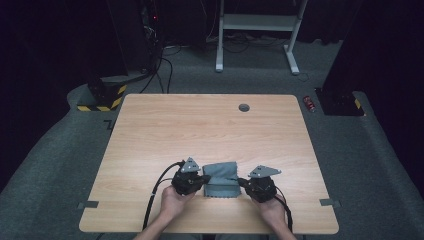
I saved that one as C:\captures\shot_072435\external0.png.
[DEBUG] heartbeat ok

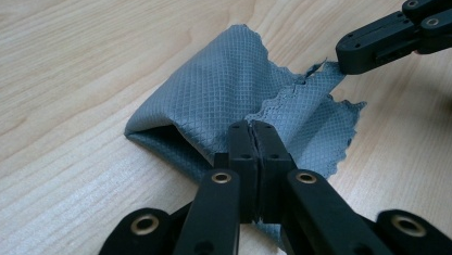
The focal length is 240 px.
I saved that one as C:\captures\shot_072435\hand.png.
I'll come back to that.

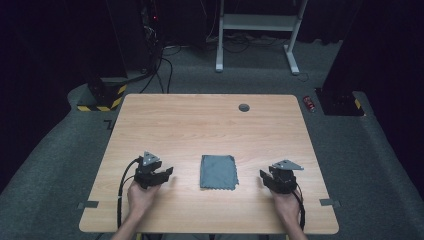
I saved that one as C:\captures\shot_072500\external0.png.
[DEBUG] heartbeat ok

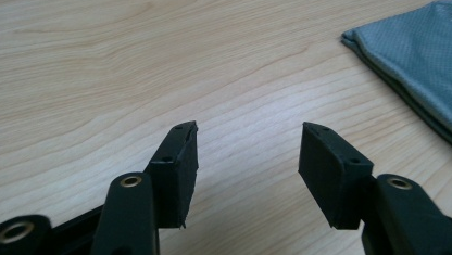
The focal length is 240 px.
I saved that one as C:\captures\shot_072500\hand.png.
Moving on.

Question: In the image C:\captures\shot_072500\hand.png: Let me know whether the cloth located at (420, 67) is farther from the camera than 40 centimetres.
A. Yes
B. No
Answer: B

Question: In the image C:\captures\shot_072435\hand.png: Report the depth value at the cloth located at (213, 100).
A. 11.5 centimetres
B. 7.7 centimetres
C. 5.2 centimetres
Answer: A

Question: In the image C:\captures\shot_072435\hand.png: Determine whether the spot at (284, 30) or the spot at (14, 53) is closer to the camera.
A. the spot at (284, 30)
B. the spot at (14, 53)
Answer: B

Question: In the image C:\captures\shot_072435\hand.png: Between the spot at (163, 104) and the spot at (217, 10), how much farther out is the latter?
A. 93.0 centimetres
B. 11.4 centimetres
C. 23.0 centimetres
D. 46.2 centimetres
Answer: B

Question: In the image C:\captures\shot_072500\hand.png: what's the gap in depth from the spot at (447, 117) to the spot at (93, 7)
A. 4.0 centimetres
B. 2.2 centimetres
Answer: A

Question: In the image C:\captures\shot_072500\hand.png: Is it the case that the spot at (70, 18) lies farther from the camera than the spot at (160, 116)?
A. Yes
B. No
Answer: A

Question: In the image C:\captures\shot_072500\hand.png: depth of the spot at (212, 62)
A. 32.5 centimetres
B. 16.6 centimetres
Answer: B

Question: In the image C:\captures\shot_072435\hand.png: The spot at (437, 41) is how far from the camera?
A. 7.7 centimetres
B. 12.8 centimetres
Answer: B

